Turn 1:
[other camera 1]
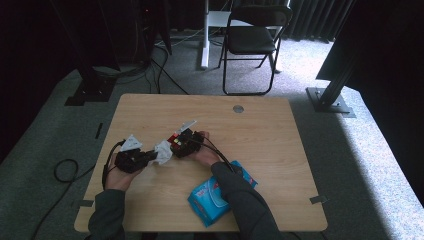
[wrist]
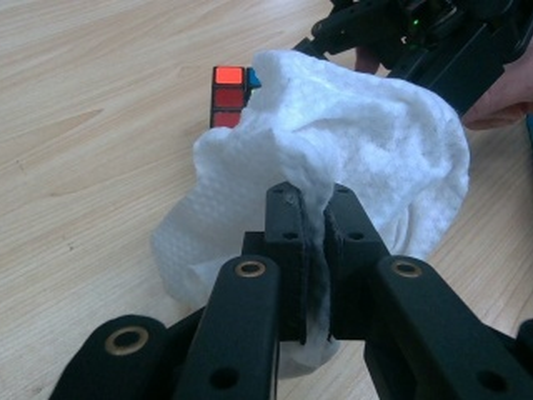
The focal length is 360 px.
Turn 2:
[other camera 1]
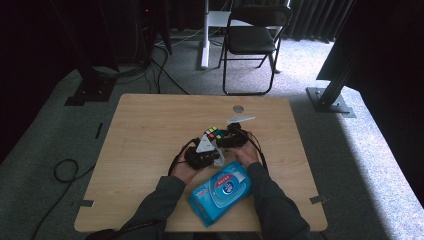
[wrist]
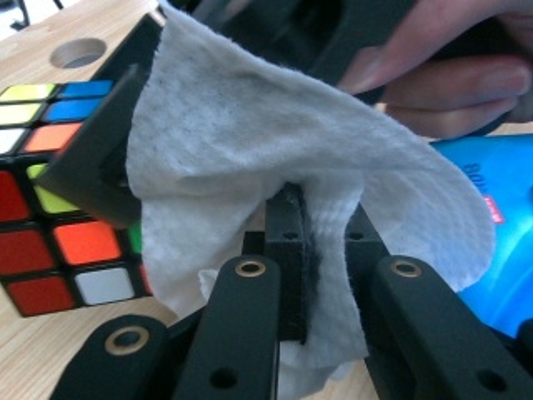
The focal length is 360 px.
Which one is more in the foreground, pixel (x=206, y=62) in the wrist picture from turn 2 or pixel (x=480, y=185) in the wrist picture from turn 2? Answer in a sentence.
Pixel (x=206, y=62) in the wrist picture from turn 2 is nearer.

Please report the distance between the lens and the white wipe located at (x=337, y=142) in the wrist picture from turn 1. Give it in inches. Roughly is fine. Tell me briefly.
Approximately 4 inches.

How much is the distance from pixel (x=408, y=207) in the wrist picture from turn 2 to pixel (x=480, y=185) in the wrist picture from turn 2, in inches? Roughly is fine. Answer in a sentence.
I get 2 inches.

